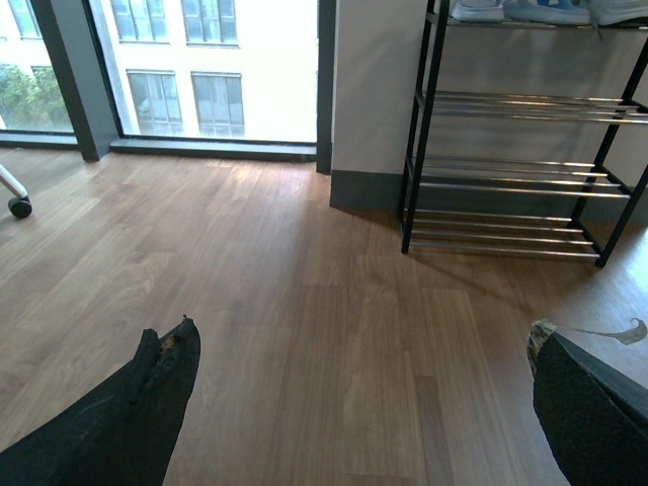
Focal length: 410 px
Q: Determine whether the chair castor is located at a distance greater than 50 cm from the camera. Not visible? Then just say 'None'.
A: yes
